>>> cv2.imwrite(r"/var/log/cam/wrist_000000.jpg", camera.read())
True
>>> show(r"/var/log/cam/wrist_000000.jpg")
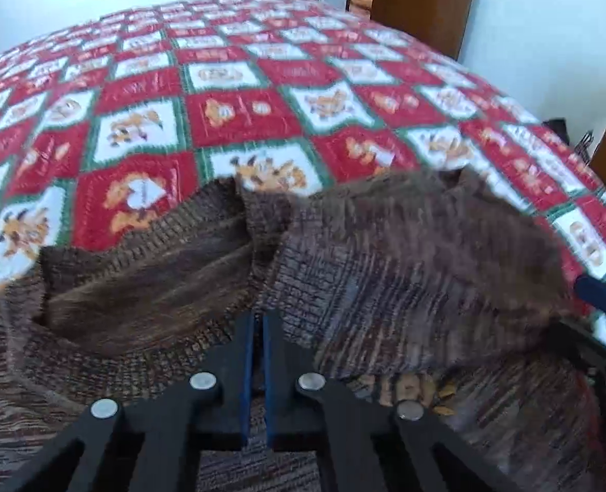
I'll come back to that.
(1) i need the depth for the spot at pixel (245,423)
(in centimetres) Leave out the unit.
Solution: 6.4
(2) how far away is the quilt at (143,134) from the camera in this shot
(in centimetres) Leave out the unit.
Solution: 23.2
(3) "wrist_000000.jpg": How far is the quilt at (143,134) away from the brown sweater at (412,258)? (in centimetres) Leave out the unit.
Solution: 23.0
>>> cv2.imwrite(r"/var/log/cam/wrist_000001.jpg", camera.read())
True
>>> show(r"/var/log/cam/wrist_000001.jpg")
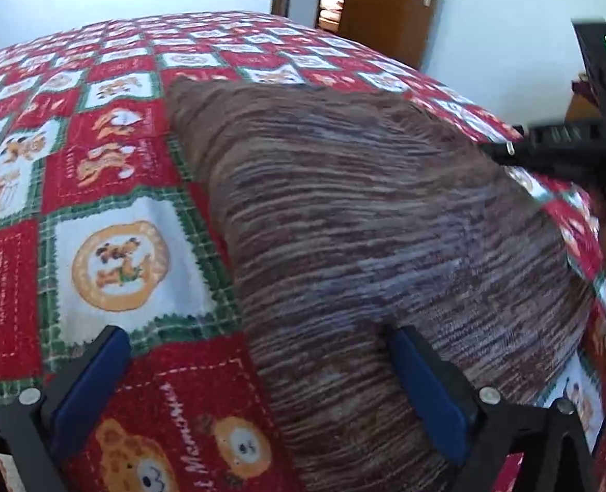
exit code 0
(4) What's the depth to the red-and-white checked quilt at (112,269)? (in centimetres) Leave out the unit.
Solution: 12.6
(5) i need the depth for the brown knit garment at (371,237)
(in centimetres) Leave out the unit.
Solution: 12.0
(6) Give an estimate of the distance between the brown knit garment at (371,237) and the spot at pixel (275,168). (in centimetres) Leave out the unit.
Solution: 4.9
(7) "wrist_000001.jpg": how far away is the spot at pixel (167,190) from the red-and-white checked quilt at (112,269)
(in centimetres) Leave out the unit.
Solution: 6.4
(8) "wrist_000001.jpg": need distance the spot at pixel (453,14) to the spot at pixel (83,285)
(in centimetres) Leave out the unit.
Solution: 242.8
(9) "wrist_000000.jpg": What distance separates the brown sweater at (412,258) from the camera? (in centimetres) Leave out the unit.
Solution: 14.7
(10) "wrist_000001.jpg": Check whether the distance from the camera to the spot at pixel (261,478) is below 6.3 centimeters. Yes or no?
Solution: no
